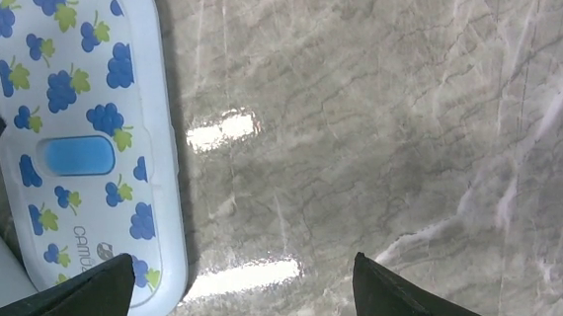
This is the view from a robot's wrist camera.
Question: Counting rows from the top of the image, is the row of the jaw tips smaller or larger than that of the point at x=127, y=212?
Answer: Larger

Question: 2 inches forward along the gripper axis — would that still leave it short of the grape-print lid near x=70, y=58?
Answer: Yep

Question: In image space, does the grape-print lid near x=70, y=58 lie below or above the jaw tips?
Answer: Above

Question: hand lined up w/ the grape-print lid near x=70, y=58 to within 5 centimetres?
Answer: Nope

